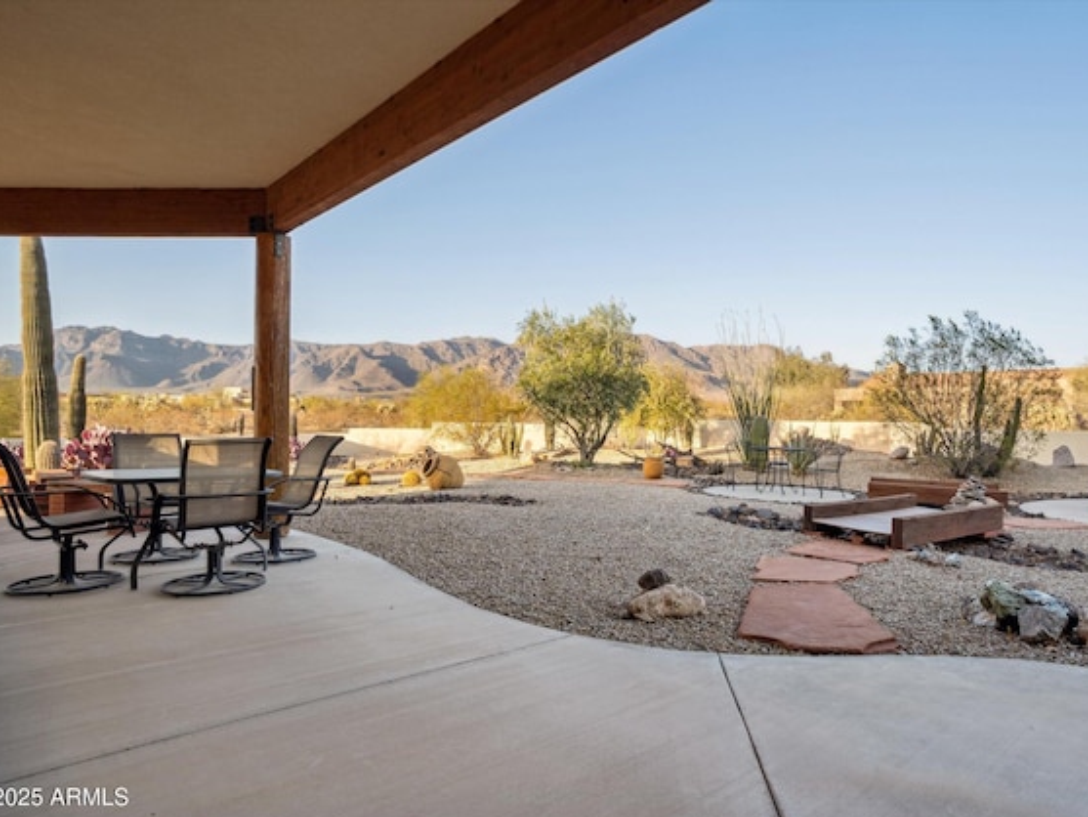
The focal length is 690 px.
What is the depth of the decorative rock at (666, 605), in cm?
318.8
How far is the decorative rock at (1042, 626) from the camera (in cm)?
289.5
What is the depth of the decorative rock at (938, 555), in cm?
441.4
